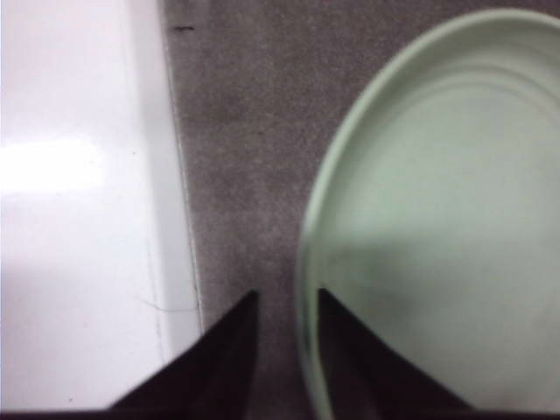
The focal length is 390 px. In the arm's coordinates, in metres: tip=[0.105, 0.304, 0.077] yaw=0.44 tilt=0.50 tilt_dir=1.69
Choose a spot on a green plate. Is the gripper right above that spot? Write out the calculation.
Green plate: pixel (437, 175)
Going straight down, the gripper lands at: (266, 286)
Error right in the picture ≈ 0.081 m
Error up in the picture ≈ 0.054 m
Picture right, in the arm's axes = (cos(yaw), sin(yaw)) = (cos(0.44), sin(0.44)) = (0.905, 0.426)
Picture up, in the arm's axes = (-sin(yaw), cos(yaw)) = (-0.426, 0.905)
Move = error right × picture right + error up × picture up = 0.081 × (0.905, 0.426) + 0.054 × (-0.426, 0.905) = (0.050, 0.083) m
Goal = tip + move = (0.105, 0.304) + (0.050, 0.083) = (0.155, 0.387) m
Distance to move = √(0.050² + 0.083²) = 0.097 m
Lined up (within 0.02 m)? 0.097 ≥ 0.02, so no
